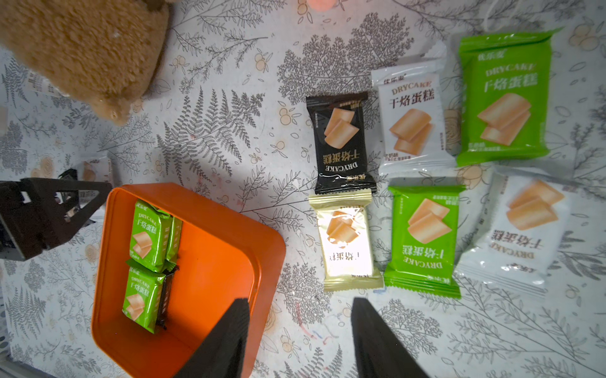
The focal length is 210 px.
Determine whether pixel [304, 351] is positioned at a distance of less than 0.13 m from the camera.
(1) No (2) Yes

(1)

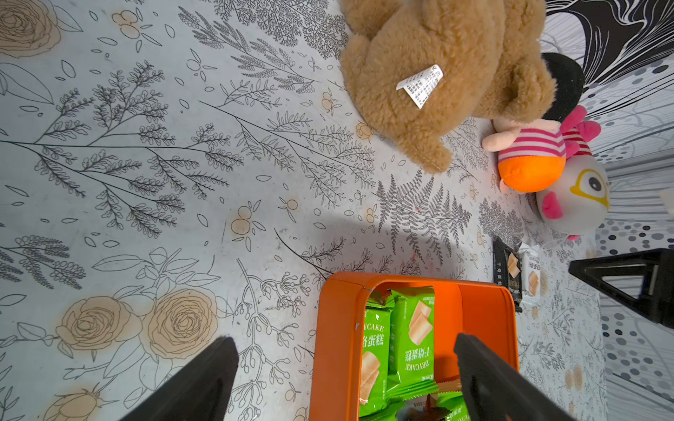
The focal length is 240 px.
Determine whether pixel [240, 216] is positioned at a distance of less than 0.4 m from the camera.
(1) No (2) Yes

(2)

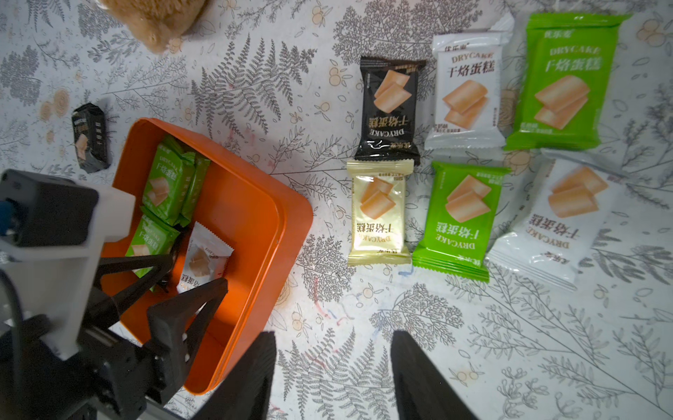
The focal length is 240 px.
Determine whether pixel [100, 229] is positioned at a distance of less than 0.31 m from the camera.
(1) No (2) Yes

(2)

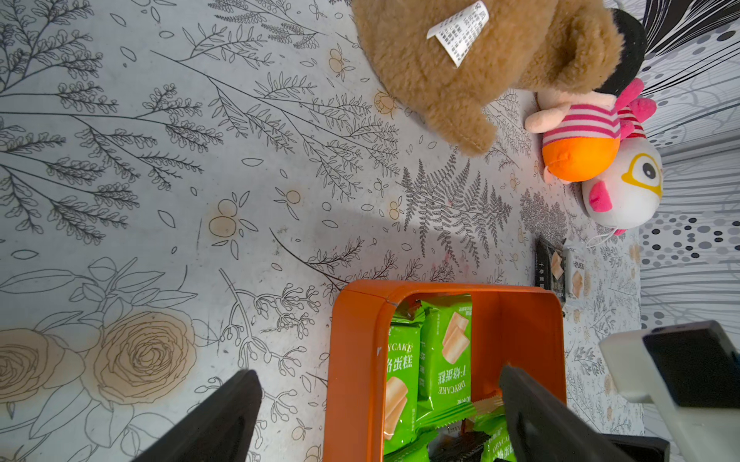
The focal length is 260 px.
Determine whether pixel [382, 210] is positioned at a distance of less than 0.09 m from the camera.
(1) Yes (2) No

(2)

